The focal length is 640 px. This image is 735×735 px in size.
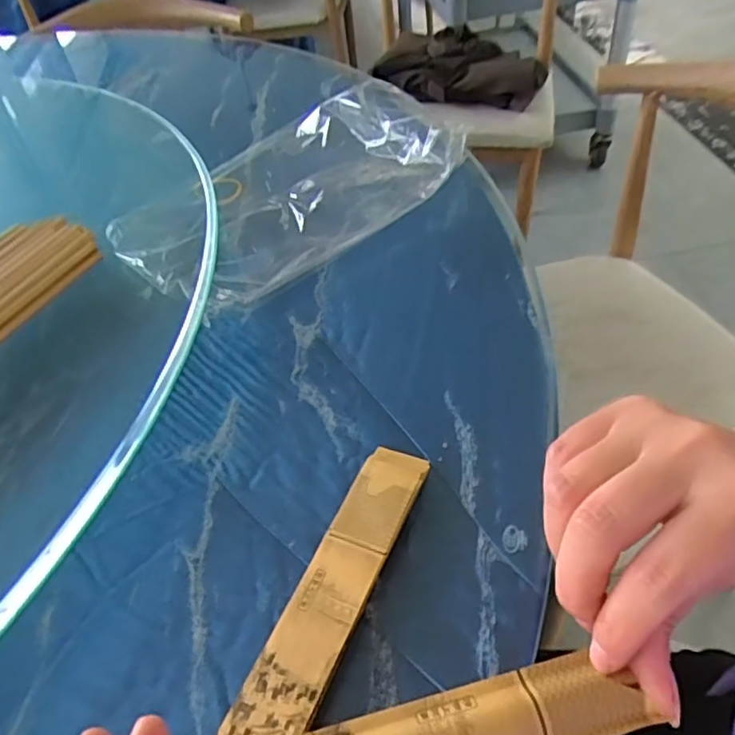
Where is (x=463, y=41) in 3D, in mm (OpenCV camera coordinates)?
(207, -703, 1369)

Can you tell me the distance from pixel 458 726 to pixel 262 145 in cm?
53.3

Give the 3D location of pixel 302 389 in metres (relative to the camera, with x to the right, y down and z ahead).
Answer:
(-0.041, 0.014, 0.404)

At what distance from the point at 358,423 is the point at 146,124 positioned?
0.454 m

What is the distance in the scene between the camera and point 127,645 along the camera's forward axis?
0.305m

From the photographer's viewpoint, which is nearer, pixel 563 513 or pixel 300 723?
pixel 563 513

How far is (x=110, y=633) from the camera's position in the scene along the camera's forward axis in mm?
310

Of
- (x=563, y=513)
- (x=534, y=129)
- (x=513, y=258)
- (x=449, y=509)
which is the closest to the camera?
(x=563, y=513)

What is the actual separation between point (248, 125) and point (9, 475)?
48.7cm

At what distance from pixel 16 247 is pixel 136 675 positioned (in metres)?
0.329

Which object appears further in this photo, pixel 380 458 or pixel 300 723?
pixel 380 458

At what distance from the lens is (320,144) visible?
57.2 cm

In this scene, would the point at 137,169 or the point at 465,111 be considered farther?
the point at 465,111

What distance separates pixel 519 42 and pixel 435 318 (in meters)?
2.384

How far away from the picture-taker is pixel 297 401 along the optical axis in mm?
397

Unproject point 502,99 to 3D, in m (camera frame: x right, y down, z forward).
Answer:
(0.274, -0.546, 1.295)

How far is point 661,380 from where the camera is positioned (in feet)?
2.622

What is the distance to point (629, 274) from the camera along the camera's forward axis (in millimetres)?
922

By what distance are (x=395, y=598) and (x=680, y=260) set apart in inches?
59.99

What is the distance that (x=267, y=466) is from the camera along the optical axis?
0.364m

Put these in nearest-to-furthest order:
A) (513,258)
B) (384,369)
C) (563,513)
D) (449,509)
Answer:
(563,513) → (449,509) → (384,369) → (513,258)

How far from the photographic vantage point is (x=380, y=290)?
462 mm

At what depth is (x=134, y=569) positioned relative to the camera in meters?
0.330
